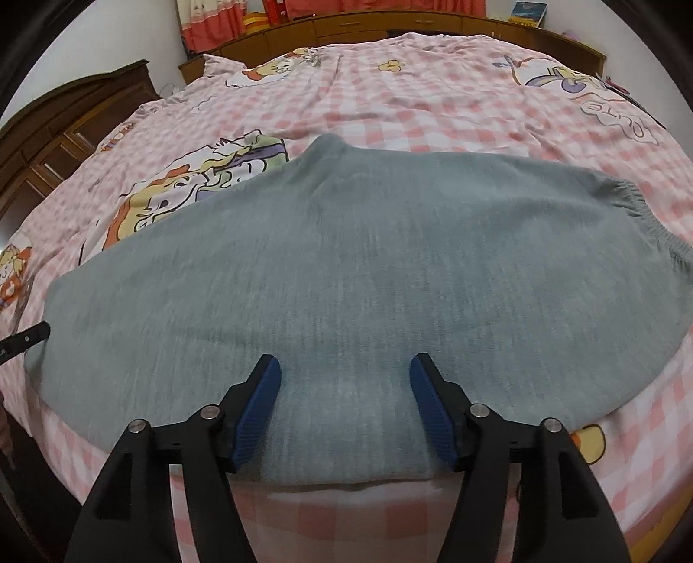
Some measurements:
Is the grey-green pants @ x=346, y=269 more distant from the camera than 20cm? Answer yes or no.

no

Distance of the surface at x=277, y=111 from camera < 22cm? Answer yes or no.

no

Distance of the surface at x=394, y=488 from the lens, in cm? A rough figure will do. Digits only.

8

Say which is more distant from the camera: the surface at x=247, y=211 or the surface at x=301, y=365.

surface at x=247, y=211

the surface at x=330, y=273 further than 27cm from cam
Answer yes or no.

no

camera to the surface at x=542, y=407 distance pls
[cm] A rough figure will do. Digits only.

8

